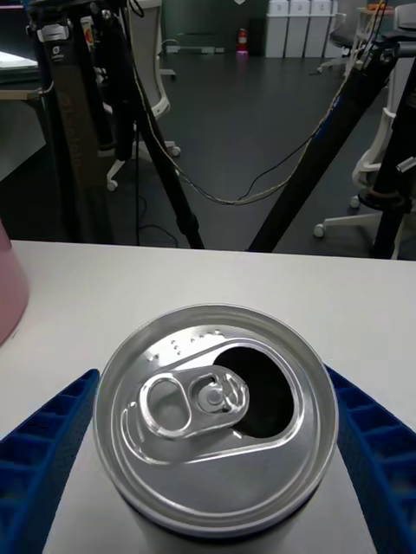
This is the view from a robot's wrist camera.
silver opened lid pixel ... 215,407
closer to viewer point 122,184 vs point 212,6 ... point 122,184
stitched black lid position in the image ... not in this picture
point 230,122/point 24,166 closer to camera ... point 24,166
